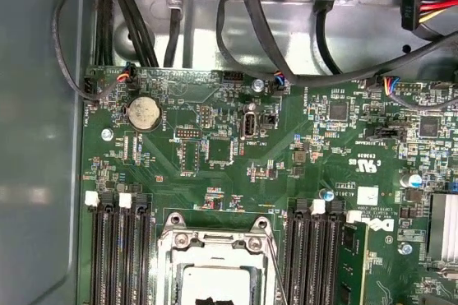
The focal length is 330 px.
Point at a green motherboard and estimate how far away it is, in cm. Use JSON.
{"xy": [215, 149], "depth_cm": 20.7}
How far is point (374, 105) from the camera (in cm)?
20.4
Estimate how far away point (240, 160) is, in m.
0.207
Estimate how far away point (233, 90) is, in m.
0.206
